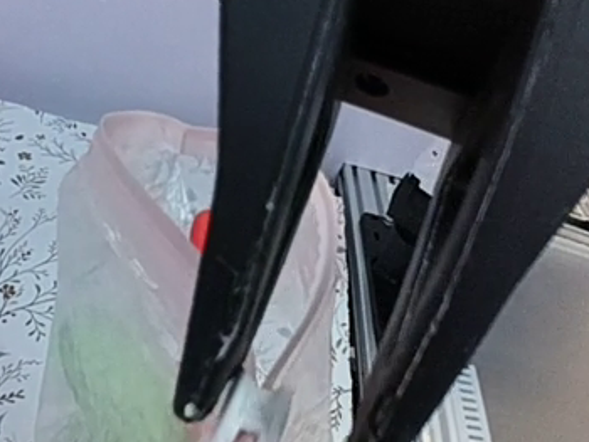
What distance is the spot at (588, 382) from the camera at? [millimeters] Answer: 622 millimeters.
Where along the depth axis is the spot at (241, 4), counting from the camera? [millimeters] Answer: 72 millimeters.
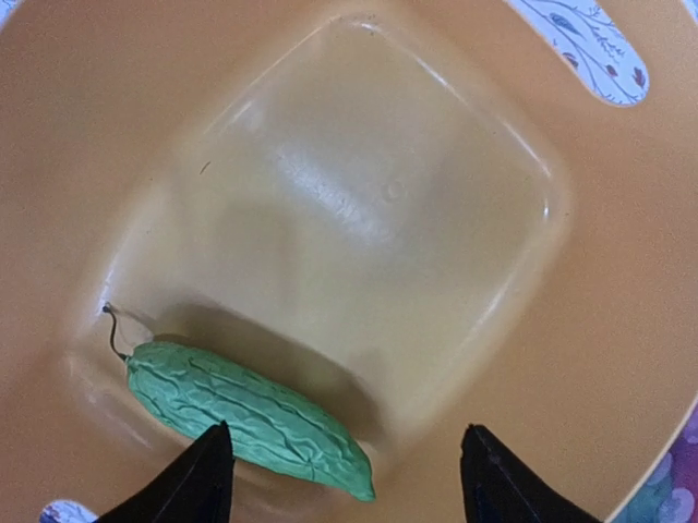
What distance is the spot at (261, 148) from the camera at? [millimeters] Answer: 164 millimeters.
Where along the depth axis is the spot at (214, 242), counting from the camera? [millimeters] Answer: 166 millimeters.
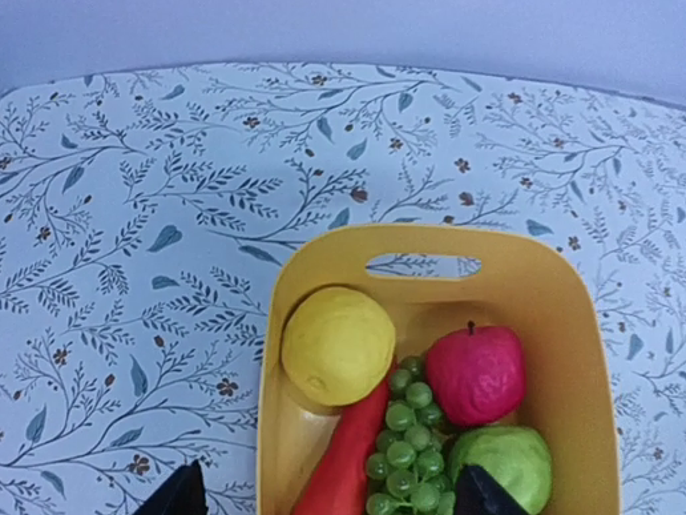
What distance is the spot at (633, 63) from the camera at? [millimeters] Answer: 522 millimeters.
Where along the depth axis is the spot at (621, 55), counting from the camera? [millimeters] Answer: 507 millimeters.
